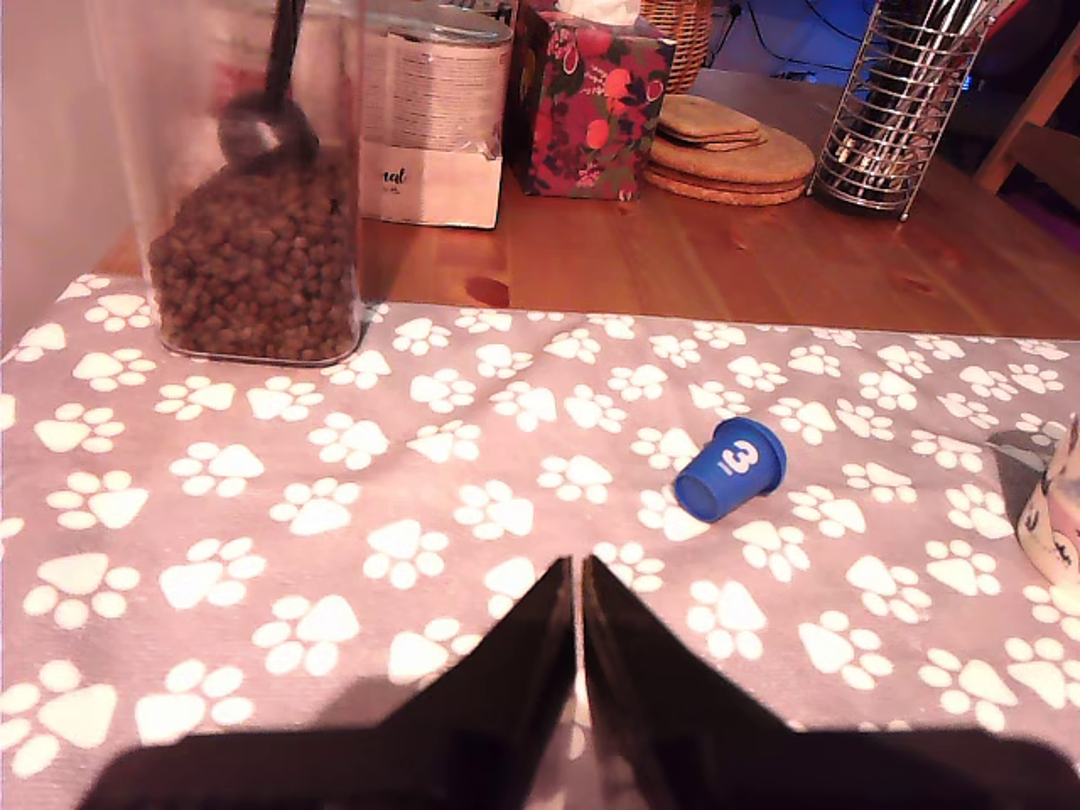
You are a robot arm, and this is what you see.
After turning this image 90 degrees to the right, is the cup in the top or bottom half? Bottom.
A crop window starts centred on the image; to bring it closer to the cup, should it slide left or right? Right.
